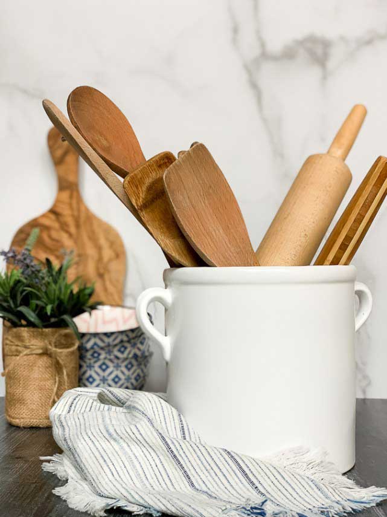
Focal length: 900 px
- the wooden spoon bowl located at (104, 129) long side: 103 mm.
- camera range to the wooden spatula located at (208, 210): 874 mm.
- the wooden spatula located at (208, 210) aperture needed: 59 mm.
